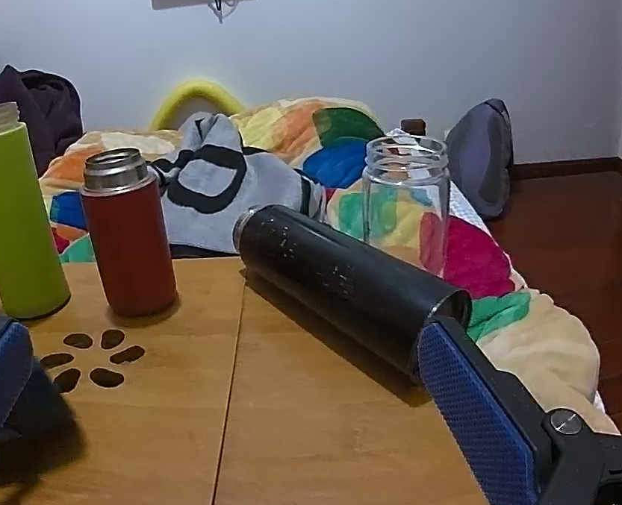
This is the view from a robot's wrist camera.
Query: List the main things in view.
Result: In view are a green bottle, a red flask, a black flask, a clear glass jar, a wooden table, a colourful blanket, some grey fabric and parts of a gripper.
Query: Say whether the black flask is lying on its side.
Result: Yes, the black flask is lying on its side.
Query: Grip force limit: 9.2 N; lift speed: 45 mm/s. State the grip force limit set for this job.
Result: The grip force limit is 9.2 N.
Query: Work out how far the colourful blanket at <307, 148> is from the camera's viewpoint. Report lengths in m. No need to be exact.
Result: 0.97
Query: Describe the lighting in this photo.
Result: The room is lit by fairly soft, somewhat dim indoor light.
Query: Could you estimate how far the green bottle at <12, 215> is from the camera, in m? No need to be exact.
Result: 0.31
Query: Not the pixel distance, the real one: how far is the red flask at <128, 245> from point <30, 41>, in m? No need to be exact.
Result: 1.82
